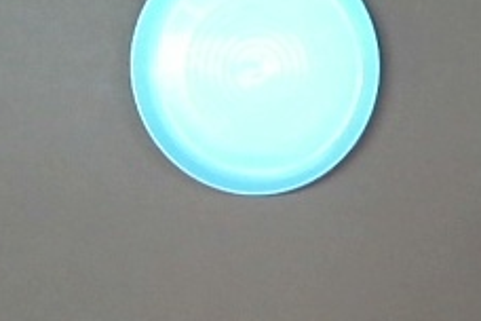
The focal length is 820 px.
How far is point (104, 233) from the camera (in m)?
0.649
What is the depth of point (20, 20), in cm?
62.2
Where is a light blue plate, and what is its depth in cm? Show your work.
Location: (254, 53)
Opposite edges: (131, 65), (378, 65)
Apparent span = 378 - 131 = 247 px
Actual span ≈ 18.4 cm
Depth = focal length * actual span / apparent span = 820 * 18.4 / 247 = 61.1 cm
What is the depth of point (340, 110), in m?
0.611
